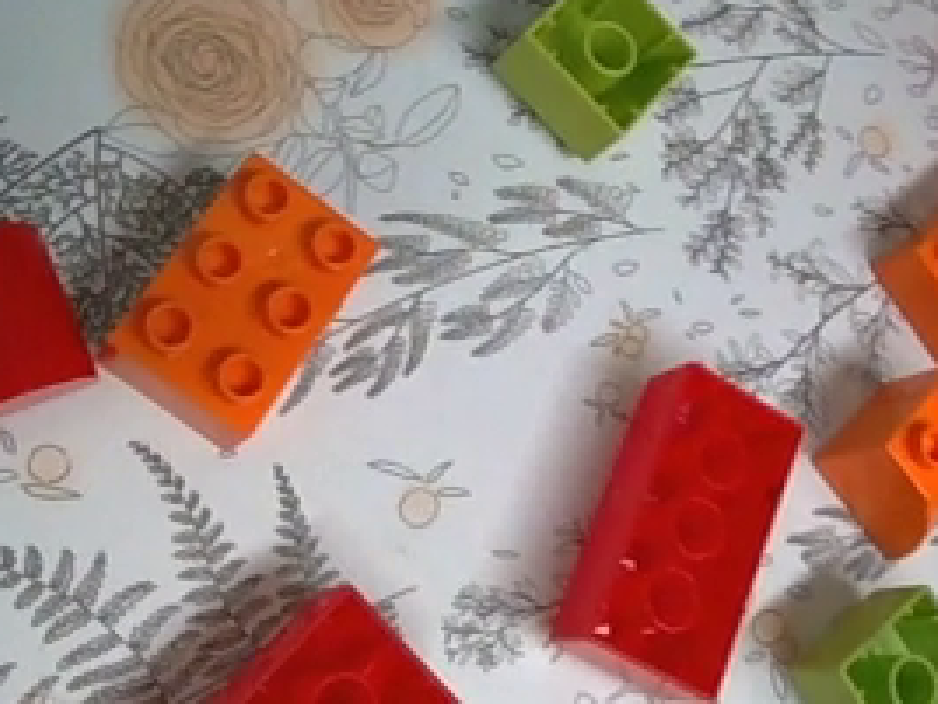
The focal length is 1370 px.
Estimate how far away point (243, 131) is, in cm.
28.7
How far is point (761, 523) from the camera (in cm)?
28.9
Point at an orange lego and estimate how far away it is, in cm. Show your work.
Pixel: (222, 330)
Endpoints: (164, 408), (319, 201)
Apparent size = √((319 − 164)² + (408 − 201)²) = 259 px
Actual size ≈ 5.0 cm
Depth = focal length × actual size / apparent size = 1370 × 5.0 / 259 = 26.4 cm
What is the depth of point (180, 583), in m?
0.258
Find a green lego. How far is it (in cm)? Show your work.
Pixel: (600, 57)
Endpoints: (540, 114), (652, 9)
Apparent size = √((652 − 540)² + (114 − 9)²) = 154 px
Actual size ≈ 3.6 cm
Depth = focal length × actual size / apparent size = 1370 × 3.6 / 154 = 32.0 cm
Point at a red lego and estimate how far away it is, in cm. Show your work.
Pixel: (687, 513)
Endpoints: (631, 672), (735, 390)
Apparent size = √((735 − 631)² + (672 − 390)²) = 301 px
Actual size ≈ 6.4 cm
Depth = focal length × actual size / apparent size = 1370 × 6.4 / 301 = 29.1 cm
